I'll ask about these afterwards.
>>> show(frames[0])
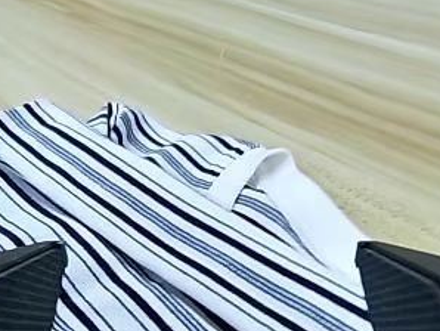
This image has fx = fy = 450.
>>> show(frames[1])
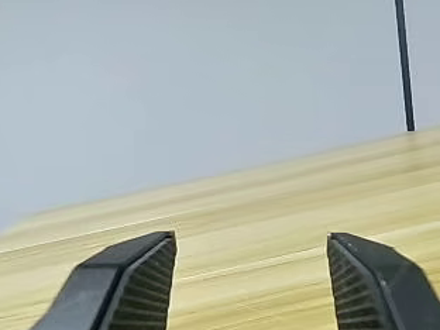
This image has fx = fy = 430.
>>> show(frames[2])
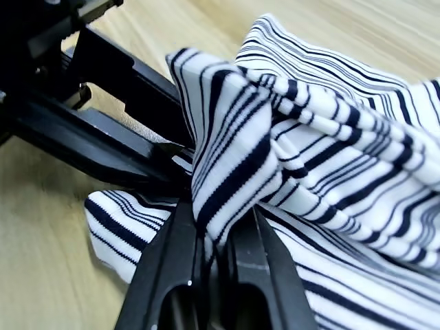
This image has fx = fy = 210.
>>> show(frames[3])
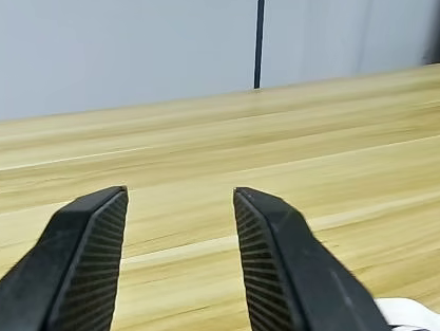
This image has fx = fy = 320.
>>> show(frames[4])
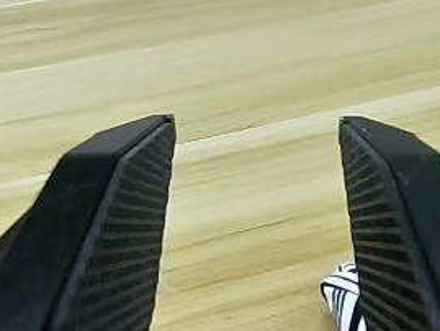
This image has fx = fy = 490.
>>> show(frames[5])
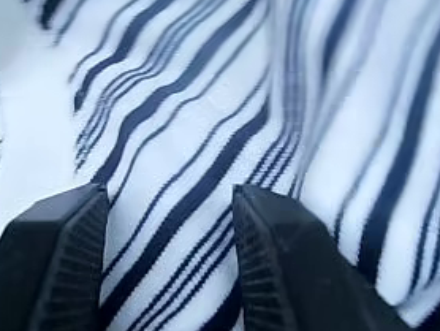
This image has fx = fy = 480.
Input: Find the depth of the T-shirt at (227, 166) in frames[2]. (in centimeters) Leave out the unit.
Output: 6.0
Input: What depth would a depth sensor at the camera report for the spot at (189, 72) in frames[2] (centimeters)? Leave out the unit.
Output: 6.3
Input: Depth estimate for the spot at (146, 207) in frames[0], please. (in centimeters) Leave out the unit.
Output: 20.0
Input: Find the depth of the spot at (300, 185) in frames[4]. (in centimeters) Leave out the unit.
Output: 25.5
